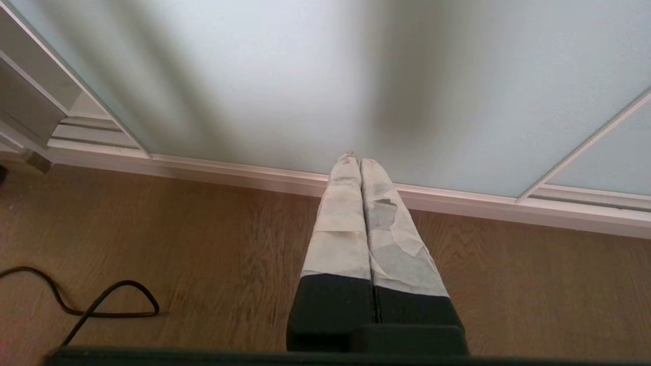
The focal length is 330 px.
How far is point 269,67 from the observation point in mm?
459

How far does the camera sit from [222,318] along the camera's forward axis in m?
0.657

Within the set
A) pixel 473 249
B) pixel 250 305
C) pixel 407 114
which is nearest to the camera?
pixel 407 114

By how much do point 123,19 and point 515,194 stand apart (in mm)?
752

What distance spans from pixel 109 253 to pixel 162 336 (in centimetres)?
22.5

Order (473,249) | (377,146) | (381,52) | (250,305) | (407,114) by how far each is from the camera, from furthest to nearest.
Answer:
(473,249) → (250,305) → (377,146) → (407,114) → (381,52)

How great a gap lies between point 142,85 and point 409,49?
42.4cm

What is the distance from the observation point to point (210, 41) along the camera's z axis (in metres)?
0.434

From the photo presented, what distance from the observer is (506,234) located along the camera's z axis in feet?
2.519

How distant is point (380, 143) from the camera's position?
0.580 m

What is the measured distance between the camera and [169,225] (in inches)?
29.31

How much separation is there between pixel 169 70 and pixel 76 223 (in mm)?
496

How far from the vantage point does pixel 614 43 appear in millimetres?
358

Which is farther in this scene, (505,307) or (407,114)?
(505,307)

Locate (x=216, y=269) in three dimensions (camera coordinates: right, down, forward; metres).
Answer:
(-0.234, 0.183, 0.700)

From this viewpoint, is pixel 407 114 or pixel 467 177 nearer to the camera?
pixel 407 114

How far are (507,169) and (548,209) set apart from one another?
0.201m

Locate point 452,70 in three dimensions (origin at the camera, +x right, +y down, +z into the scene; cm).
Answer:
(16.2, -14.5, 41.8)

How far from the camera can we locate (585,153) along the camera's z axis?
538 mm

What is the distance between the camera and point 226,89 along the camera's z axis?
514 mm

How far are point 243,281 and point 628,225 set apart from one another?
0.866 meters

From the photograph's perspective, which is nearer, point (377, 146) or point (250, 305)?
point (377, 146)

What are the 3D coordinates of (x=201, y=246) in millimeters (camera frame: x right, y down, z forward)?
(-274, 139, 722)
